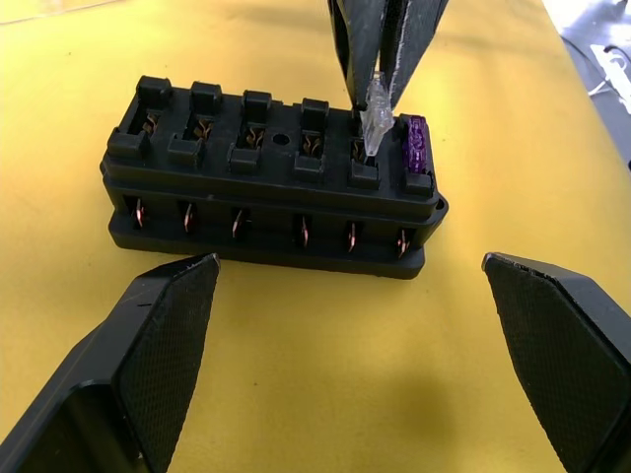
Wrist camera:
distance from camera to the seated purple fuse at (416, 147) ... 10.7 centimeters
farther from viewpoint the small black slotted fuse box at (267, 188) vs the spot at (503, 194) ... the spot at (503, 194)
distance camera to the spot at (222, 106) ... 11.7 centimeters
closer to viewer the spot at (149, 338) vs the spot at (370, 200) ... the spot at (149, 338)
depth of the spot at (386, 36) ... 9.2 centimeters
